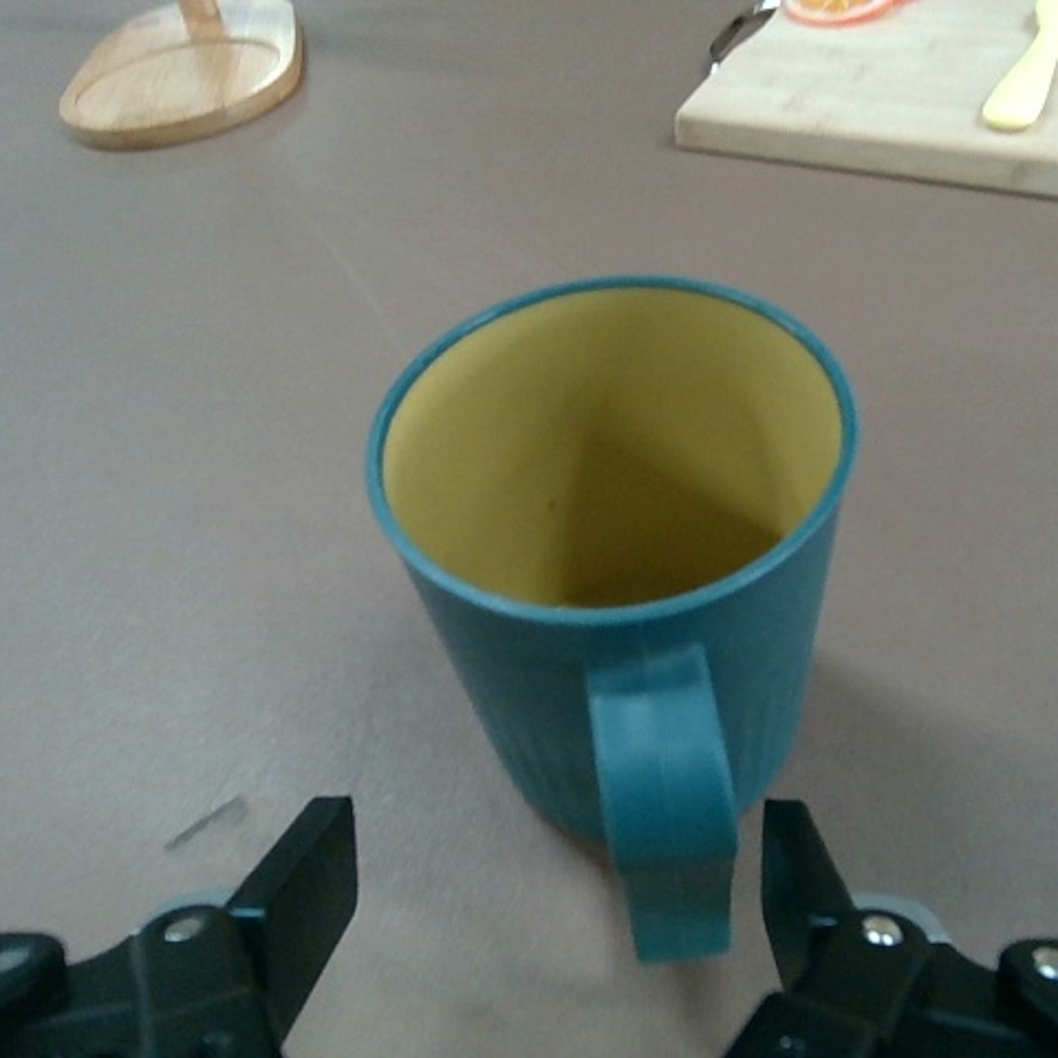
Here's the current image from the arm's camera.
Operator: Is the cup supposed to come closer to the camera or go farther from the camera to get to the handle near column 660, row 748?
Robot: closer
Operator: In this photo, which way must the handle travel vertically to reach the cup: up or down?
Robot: up
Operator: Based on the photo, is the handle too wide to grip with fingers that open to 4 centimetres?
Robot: no
